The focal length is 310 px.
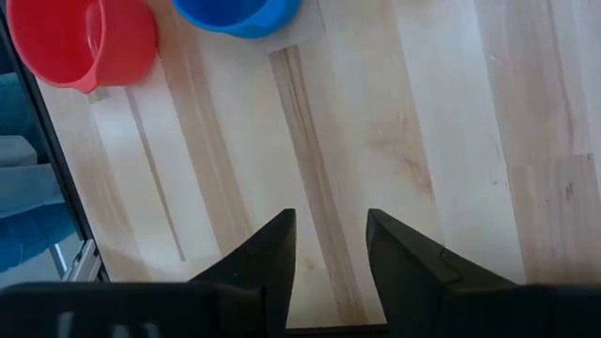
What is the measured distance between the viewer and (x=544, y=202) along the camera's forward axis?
178 millimetres

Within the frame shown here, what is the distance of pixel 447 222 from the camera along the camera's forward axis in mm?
196

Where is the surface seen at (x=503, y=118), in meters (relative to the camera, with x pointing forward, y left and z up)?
(0.177, -0.115, 0.031)

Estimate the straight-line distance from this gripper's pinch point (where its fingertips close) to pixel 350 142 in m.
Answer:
0.106

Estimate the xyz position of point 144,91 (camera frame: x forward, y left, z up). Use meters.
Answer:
(0.250, 0.132, 0.066)

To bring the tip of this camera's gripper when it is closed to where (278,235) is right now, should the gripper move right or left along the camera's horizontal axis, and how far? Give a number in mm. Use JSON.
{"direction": "left", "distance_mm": 18}

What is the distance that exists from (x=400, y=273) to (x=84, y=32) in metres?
0.285

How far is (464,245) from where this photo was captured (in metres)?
0.196

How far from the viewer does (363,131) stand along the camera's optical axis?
203mm

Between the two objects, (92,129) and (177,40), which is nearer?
(177,40)

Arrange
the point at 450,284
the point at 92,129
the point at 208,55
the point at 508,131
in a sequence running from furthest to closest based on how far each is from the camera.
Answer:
the point at 92,129 → the point at 208,55 → the point at 508,131 → the point at 450,284

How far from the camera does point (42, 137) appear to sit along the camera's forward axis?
11.45 inches

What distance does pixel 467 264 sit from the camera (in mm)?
68

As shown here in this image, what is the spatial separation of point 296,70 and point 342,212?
10.3 centimetres

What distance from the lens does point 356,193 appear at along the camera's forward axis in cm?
21.1

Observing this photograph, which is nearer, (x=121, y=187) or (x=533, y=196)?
(x=533, y=196)

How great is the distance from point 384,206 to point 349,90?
8.0cm

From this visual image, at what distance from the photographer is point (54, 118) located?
11.22 inches

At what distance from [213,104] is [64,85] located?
0.098 m

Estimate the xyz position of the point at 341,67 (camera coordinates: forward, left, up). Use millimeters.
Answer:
(200, -23, 68)

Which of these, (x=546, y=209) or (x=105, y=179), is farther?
(x=105, y=179)

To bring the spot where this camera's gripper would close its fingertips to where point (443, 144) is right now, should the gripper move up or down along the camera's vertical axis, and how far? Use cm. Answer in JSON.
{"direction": "up", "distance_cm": 3.6}

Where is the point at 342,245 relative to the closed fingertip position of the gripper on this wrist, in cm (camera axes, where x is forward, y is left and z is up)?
(11.2, -1.6, -3.4)

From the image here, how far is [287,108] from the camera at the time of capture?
8.50 inches

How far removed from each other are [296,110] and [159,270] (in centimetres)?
19.5

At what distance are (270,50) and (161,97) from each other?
0.101 metres

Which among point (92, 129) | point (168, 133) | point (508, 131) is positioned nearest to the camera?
point (508, 131)
